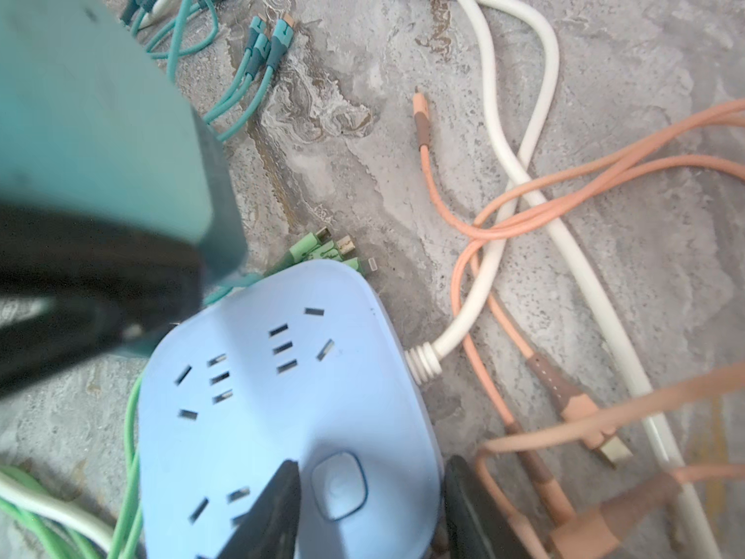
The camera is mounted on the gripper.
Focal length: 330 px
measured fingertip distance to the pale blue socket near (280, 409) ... 0.03 m.
